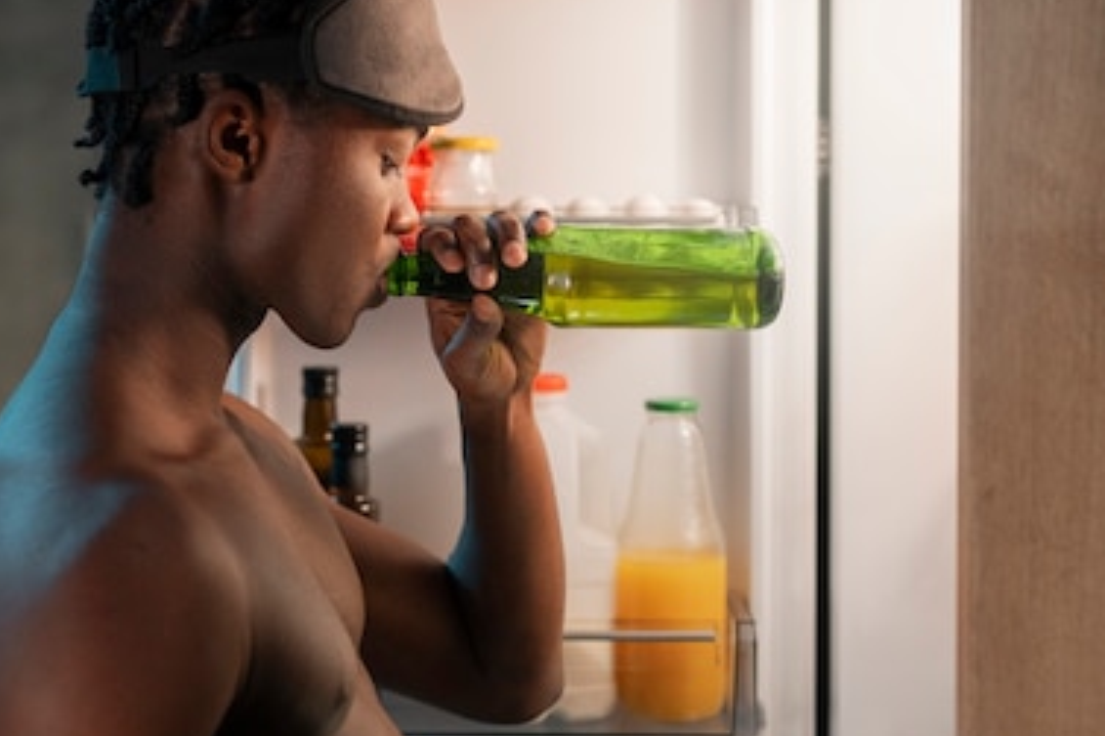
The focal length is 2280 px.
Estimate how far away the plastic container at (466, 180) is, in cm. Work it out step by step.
Endpoints: (457, 135), (457, 215)
Actual span ≈ 6.6 cm
Apparent span = 215 - 135 = 80 px
Depth = focal length × actual span / apparent span = 2280 × 6.6 / 80 = 188.1 cm
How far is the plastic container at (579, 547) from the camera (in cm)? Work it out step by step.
Endpoints: (564, 376), (590, 723)
Actual span ≈ 30.0 cm
Apparent span = √((590 - 564)² + (723 - 376)²) = 348 px
Depth = focal length × actual span / apparent span = 2280 × 30.0 / 348 = 196.6 cm
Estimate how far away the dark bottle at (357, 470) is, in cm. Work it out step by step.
Endpoints: (346, 422), (356, 513)
Actual span ≈ 7.6 cm
Apparent span = √((356 - 346)² + (513 - 422)²) = 92 px
Depth = focal length × actual span / apparent span = 2280 × 7.6 / 92 = 188.3 cm
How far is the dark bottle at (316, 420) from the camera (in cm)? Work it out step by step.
Endpoints: (327, 365), (324, 489)
Actual span ≈ 10.6 cm
Apparent span = √((327 - 324)² + (489 - 365)²) = 124 px
Depth = focal length × actual span / apparent span = 2280 × 10.6 / 124 = 194.9 cm
